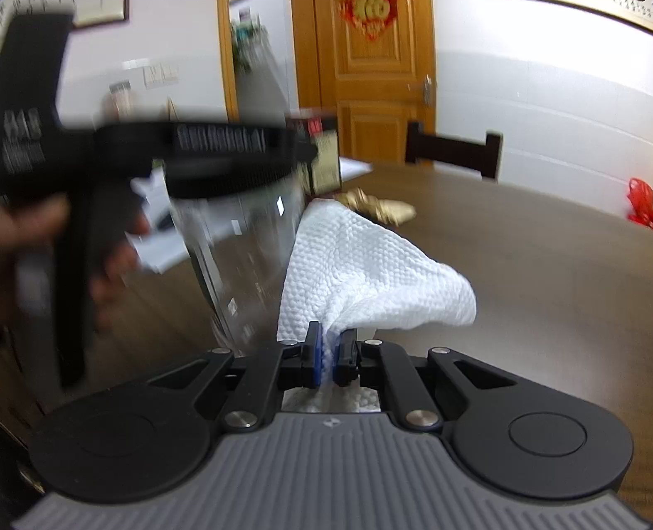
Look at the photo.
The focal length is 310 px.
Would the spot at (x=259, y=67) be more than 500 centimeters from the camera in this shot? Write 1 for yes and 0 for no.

0

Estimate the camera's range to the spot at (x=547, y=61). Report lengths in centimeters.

110.6 centimeters

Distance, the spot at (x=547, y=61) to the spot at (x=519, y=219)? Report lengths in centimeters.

156.9 centimeters

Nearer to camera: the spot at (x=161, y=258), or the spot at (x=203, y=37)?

The spot at (x=161, y=258)

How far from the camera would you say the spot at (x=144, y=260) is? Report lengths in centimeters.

39.3 centimeters

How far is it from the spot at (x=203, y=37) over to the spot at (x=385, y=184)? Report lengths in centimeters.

128.3 centimeters

